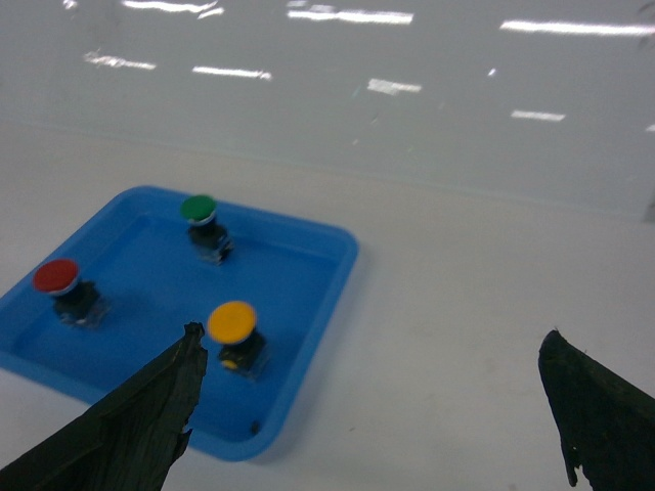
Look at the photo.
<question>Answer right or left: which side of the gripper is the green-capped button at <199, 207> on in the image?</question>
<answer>left</answer>
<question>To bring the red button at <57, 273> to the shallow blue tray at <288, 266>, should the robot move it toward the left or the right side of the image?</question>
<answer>right</answer>
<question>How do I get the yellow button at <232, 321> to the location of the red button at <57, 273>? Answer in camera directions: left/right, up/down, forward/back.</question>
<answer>left 17.0 centimeters, up 3.6 centimeters, forward 4.8 centimeters</answer>
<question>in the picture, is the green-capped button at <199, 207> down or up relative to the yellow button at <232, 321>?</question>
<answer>up</answer>
